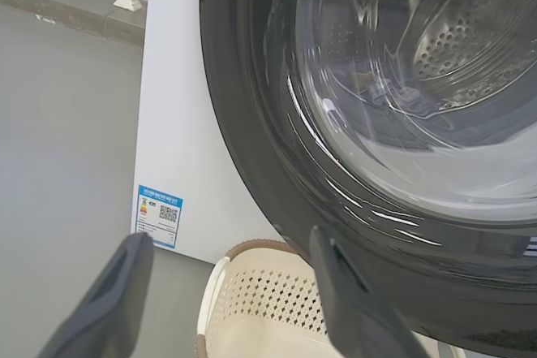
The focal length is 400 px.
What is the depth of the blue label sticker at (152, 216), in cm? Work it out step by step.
True size: about 6.3 cm
Opposite edges: (136, 214), (179, 221)
Apparent size = sqrt((179 - 136)^2 + (221 - 214)^2) = 44 px
Distance from the camera = focal length * true size / apparent size = 400 * 6.3 / 44 = 57.3 cm
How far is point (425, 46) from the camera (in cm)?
40.3
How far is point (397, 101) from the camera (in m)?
0.437
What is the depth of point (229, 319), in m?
0.558
